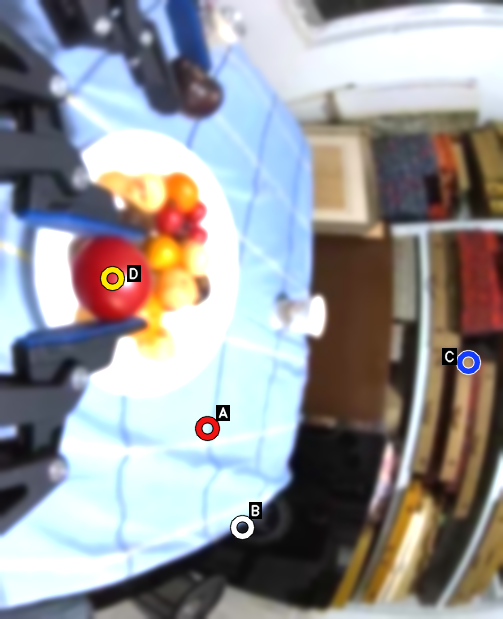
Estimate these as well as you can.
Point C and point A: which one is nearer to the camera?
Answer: point A
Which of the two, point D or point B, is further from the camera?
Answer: Point B is the more distant one.
